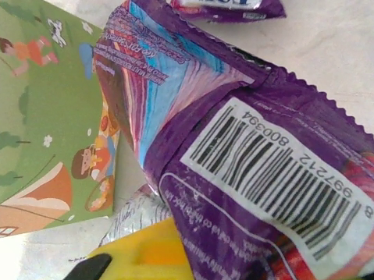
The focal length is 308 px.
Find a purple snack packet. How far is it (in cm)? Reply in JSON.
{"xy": [274, 174], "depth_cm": 6.0}
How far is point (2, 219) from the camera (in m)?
0.220
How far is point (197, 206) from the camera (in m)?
0.061
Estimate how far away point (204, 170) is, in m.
0.062
